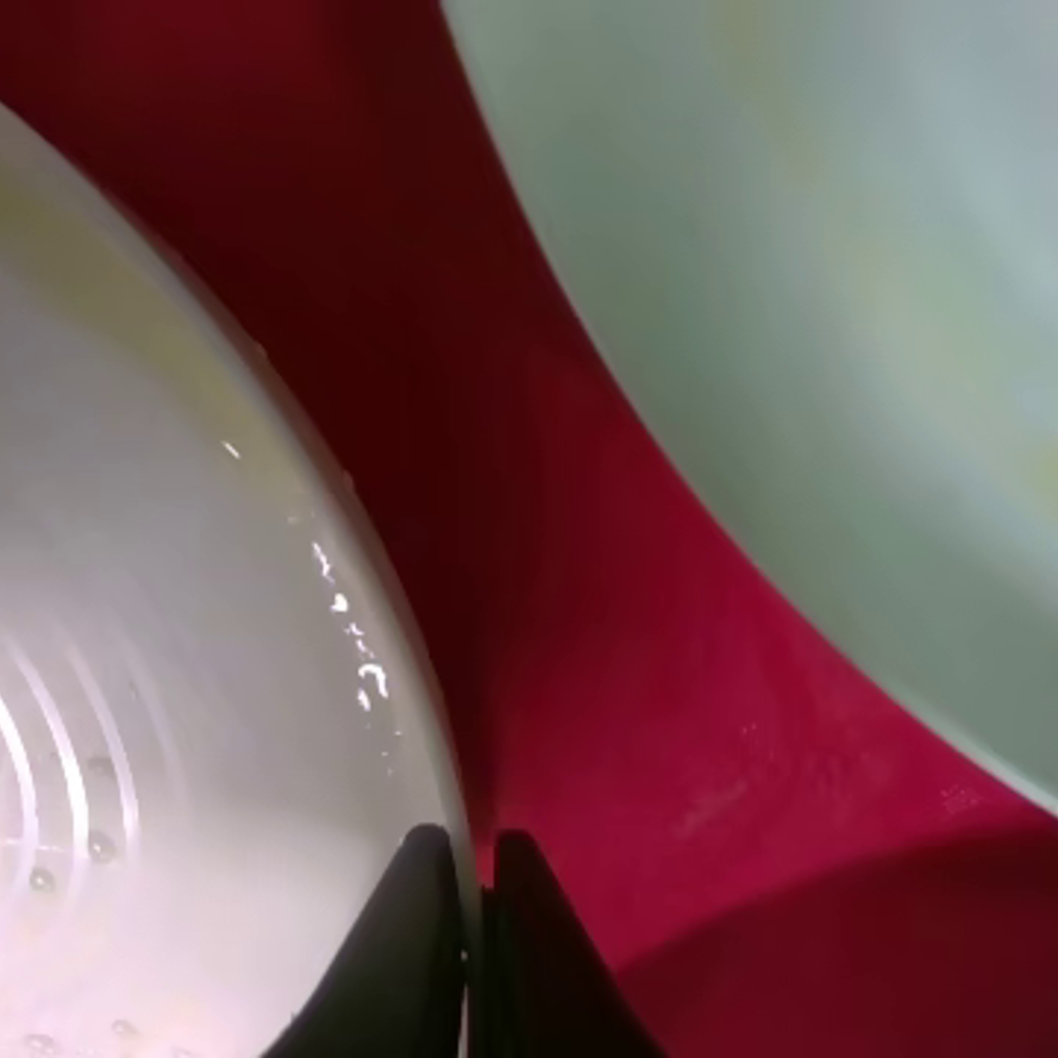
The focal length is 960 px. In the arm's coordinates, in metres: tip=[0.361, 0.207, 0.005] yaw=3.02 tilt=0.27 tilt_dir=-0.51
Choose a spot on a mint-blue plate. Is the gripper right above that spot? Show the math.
Mint-blue plate: pixel (944, 351)
Spot straight below the gripper: (488, 819)
Error right in the picture ≈ 0.037 m
Error up in the picture ≈ 0.054 m
Picture right, in the arm's axes = (cos(yaw), sin(yaw)) = (cos(3.02), sin(3.02)) = (-0.993, 0.121)
Picture up, in the arm's axes = (-sin(yaw), cos(yaw)) = (-0.121, -0.993)
Move = error right * picture right + error up * picture up = 0.037 * (-0.993, 0.121) + 0.054 * (-0.121, -0.993) = (-0.043, -0.049) m
New position = tip + move = (0.361, 0.207) + (-0.043, -0.049) = (0.318, 0.158) m
Distance to move = sqrt((-0.043)^2 + (-0.049)^2) = 0.065 m
Lined up (within 0.02 m)? 0.065 >= 0.02, so no
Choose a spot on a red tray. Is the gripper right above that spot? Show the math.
Red tray: pixel (715, 733)
Spot straight below the gripper: (488, 819)
Error right in the picture ≈ 0.023 m
Error up in the picture ≈ 0.014 m
Picture right, in the arm's axes = (cos(yaw), sin(yaw)) = (cos(3.02), sin(3.02)) = (-0.993, 0.121)
Picture up, in the arm's axes = (-sin(yaw), cos(yaw)) = (-0.121, -0.993)
Move = error right * picture right + error up * picture up = 0.023 * (-0.993, 0.121) + 0.014 * (-0.121, -0.993) = (-0.025, -0.011) m
New position = tip + move = (0.361, 0.207) + (-0.025, -0.011) = (0.336, 0.196) m
Distance to move = sqrt((-0.025)^2 + (-0.011)^2) = 0.027 m
Lined up (within 0.02 m)? 0.027 >= 0.02, so no
